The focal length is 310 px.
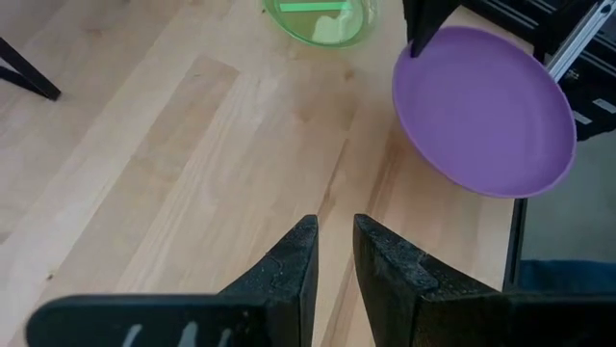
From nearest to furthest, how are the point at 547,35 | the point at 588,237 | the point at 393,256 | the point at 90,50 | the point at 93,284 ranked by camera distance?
the point at 393,256
the point at 93,284
the point at 90,50
the point at 547,35
the point at 588,237

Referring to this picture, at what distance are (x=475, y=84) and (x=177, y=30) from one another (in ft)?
1.099

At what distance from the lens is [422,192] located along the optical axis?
36.2 centimetres

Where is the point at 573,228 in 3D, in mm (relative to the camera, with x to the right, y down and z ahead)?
(1169, 233, 1371)

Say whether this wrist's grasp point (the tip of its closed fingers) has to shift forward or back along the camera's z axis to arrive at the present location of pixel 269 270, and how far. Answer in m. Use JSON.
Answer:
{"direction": "back", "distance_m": 0.043}

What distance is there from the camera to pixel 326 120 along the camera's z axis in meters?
0.358

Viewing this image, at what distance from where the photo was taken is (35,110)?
0.929 feet

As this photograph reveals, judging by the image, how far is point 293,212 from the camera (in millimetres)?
316

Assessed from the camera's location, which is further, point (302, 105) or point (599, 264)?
point (599, 264)

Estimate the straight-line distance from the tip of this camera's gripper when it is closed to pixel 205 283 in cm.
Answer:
21.1

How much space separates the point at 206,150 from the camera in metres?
0.312

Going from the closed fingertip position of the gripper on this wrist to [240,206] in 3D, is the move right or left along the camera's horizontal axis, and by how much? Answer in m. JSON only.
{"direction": "left", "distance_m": 0.079}

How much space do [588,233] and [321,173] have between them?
64.72 inches

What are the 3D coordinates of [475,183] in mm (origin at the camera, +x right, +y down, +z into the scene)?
(153, 7, 286)

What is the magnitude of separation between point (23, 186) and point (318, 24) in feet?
1.150

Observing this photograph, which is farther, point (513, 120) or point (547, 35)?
point (547, 35)

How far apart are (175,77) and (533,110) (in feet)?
1.249

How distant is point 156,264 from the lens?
0.889 feet

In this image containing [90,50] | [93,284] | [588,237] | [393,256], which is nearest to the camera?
[393,256]

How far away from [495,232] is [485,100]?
15.7cm

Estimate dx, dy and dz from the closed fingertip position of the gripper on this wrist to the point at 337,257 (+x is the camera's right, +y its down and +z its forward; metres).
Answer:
(0.017, 0.063, 0.204)

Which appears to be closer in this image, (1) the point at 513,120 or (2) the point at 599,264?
(1) the point at 513,120

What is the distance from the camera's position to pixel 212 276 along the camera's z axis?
28.0 cm

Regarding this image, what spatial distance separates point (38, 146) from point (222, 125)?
16.2 cm

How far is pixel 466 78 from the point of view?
0.341 metres

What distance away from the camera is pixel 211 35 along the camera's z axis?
352mm

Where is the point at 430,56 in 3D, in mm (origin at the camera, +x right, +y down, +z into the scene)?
(131, -130, 338)
